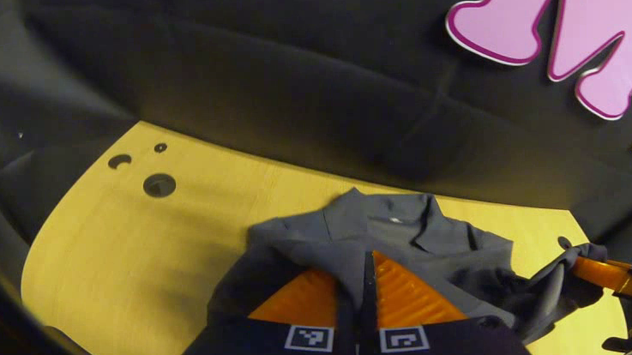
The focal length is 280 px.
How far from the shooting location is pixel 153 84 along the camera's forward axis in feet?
1.041

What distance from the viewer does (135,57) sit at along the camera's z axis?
27.3 cm

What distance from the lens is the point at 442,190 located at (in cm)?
46.0

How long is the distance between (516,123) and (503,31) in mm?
155

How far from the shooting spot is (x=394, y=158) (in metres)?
0.385

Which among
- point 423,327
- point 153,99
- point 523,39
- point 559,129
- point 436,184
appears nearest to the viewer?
point 423,327

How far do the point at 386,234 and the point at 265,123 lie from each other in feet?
0.834

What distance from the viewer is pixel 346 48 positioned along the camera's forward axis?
0.773 feet

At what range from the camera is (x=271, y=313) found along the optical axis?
3.65 inches

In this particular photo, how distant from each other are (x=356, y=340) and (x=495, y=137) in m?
0.346

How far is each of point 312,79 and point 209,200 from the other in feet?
0.835

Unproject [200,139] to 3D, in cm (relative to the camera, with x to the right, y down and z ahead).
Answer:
(-20.0, -6.6, 43.8)

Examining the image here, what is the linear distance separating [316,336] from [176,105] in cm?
38.5

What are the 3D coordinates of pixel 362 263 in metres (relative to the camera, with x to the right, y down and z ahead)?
(0.021, 0.049, 0.130)

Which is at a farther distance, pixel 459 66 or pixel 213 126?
pixel 213 126

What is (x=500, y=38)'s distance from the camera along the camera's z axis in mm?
182

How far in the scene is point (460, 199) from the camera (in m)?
0.493

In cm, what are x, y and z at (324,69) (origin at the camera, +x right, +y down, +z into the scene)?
(0.6, -12.5, 26.3)

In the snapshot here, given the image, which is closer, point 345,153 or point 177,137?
point 345,153

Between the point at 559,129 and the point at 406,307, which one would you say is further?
the point at 559,129

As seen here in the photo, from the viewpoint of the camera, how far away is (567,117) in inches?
9.62

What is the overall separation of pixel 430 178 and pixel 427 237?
0.110 meters

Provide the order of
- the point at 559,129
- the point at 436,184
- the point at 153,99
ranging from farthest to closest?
the point at 436,184, the point at 153,99, the point at 559,129
